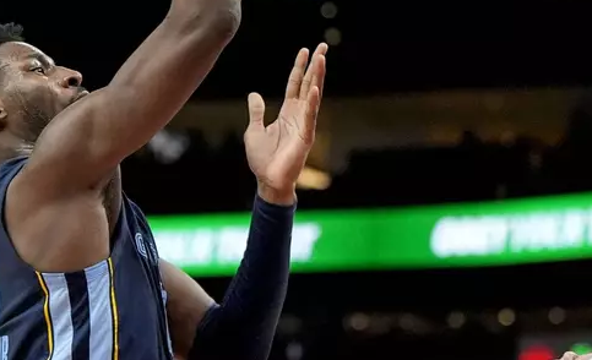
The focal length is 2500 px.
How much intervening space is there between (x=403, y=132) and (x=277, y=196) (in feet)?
67.5

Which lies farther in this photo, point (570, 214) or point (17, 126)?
point (570, 214)

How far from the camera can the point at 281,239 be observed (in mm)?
5765

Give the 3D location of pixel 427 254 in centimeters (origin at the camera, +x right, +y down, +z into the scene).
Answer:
(130, 73, 2473)

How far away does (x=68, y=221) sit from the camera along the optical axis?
4.87 m

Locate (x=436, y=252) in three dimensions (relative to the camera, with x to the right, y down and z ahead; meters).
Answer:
(1.39, 0.72, 24.61)

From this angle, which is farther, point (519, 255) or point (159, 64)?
point (519, 255)

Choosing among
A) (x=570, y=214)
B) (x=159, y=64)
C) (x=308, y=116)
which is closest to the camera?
(x=159, y=64)

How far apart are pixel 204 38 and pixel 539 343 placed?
20514mm

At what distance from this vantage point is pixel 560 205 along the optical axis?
23605mm

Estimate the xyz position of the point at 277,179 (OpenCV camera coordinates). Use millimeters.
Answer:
(-42, -1, 5652)

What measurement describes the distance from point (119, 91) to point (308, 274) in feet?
67.3

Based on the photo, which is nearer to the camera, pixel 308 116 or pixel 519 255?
pixel 308 116

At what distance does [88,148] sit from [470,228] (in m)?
19.7

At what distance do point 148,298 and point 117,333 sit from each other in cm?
26

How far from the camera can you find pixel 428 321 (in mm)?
25730

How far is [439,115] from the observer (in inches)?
1028

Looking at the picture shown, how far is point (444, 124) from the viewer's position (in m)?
26.0

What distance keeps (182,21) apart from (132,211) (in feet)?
2.66

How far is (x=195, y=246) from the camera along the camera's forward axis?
2539 cm

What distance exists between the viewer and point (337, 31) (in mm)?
25158

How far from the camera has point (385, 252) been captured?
25013mm

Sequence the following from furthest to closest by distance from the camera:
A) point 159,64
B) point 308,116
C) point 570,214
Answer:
point 570,214 → point 308,116 → point 159,64
